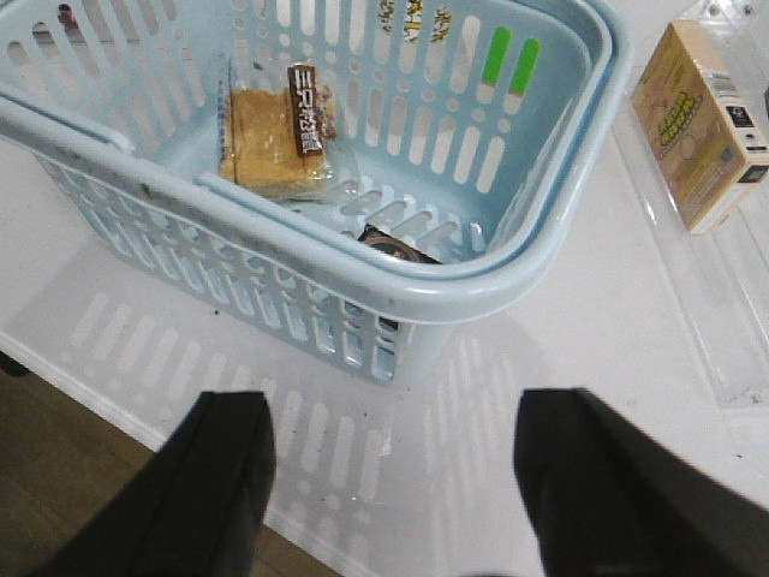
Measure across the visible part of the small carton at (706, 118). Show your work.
Physical size ≈ 8.5 cm
Opposite edges: (651, 146), (742, 100)
Apparent size = √((742 - 651)² + (146 - 100)²) = 102 px
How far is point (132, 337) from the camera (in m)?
0.398
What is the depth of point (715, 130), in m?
0.431
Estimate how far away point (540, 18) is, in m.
0.335
